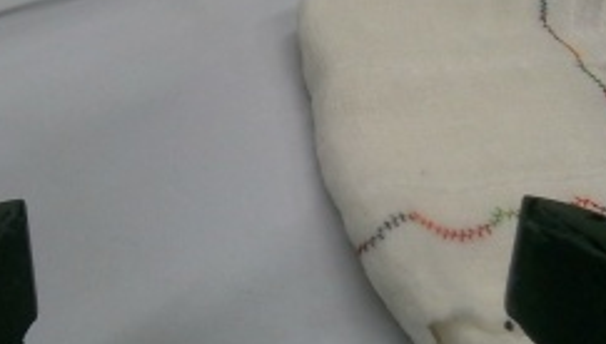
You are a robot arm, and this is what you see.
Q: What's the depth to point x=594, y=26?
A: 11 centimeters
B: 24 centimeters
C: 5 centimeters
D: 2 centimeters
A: B
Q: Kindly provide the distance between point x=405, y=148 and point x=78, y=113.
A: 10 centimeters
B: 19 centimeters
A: A
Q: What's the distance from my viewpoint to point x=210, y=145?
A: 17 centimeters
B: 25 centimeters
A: A
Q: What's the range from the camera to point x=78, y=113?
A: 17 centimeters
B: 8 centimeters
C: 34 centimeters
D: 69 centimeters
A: A
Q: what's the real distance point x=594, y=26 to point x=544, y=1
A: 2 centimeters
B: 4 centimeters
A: A
